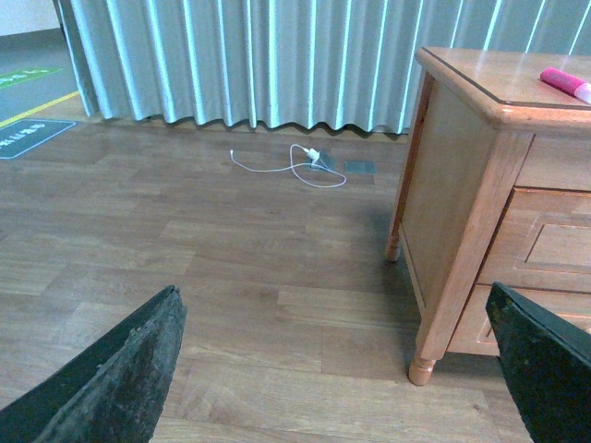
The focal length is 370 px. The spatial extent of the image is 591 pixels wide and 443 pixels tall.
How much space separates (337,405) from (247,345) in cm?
21.3

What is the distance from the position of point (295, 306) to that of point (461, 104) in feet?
1.76

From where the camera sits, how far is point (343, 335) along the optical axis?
775mm

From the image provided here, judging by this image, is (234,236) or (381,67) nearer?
(234,236)

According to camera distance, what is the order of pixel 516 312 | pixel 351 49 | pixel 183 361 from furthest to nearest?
pixel 351 49, pixel 183 361, pixel 516 312

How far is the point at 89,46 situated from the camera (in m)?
1.56

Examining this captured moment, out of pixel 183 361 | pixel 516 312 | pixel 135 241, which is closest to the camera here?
pixel 516 312

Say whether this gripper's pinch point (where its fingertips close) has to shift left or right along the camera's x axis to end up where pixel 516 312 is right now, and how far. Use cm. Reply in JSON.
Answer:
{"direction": "right", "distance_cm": 4.4}

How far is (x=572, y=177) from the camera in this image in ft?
1.38

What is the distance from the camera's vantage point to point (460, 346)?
596 mm

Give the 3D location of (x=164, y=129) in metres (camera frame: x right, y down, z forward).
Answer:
(-0.615, -0.459, 1.732)

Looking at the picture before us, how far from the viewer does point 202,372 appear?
690 mm

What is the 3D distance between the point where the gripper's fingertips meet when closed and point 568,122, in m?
0.40

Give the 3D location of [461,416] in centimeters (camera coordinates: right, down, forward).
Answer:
(28.6, 32.6, 62.8)

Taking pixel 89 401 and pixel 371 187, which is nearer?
pixel 89 401

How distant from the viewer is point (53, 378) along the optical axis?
0.07 m

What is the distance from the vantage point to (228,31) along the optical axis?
151.0 centimetres

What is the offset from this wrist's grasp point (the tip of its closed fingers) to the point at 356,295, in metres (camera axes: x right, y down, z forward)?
(0.138, 0.143, 0.778)

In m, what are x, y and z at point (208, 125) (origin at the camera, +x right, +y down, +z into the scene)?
(-0.423, -0.491, 1.791)

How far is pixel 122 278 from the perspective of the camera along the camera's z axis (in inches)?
35.47

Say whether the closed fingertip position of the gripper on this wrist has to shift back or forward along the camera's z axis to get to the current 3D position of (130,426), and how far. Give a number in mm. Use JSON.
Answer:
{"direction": "back", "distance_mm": 25}

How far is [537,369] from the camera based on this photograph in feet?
0.26

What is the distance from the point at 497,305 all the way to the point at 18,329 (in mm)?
936

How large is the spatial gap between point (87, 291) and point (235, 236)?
1.294 feet

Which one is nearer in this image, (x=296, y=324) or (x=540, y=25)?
(x=296, y=324)

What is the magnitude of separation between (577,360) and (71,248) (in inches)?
44.27

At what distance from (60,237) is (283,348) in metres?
0.72
